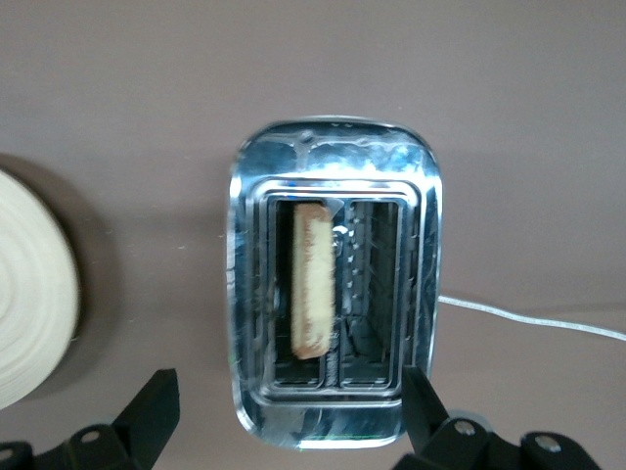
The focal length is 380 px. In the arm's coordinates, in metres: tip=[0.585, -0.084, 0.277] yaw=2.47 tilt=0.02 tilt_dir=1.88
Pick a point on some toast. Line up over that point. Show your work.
Toast: at (313, 293)
Going straight down, the gripper lands at: (295, 315)
Offset right in the image ≈ 0.012 m
Offset up in the image ≈ 0.016 m
Image right, in the arm's axes = (cos(yaw), sin(yaw)) = (cos(2.47), sin(2.47)) = (-0.783, 0.622)
Image up, in the arm's axes = (-sin(yaw), cos(yaw)) = (-0.622, -0.783)
Move = offset right × image right + offset up × image up = 0.012 × (-0.783, 0.622) + 0.016 × (-0.622, -0.783) = (-0.019, -0.005) m
Goal = tip + move = (0.585, -0.084) + (-0.019, -0.005) = (0.566, -0.089) m
Distance to move = √((-0.019)² + (-0.005)²) = 0.01965 m
Lined up before moving (within 0.02 m)? 0.01965 < 0.02, so yes
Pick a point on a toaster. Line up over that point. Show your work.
Toaster: at (333, 422)
Going straight down, the gripper lands at: (295, 315)
Offset right in the image ≈ 0.027 m
Offset up in the image ≈ -0.098 m
Image right, in the arm's axes = (cos(yaw), sin(yaw)) = (cos(2.47), sin(2.47)) = (-0.783, 0.622)
Image up, in the arm's axes = (-sin(yaw), cos(yaw)) = (-0.622, -0.783)
Move = offset right × image right + offset up × image up = 0.027 × (-0.783, 0.622) + (-0.098) × (-0.622, -0.783) = (0.040, 0.094) m
Goal = tip + move = (0.585, -0.084) + (0.040, 0.094) = (0.625, 0.010) m
Distance to move = √(0.040² + 0.094²) = 0.102 m
Lined up before moving (within 0.02 m)? 0.102 ≥ 0.02, so no
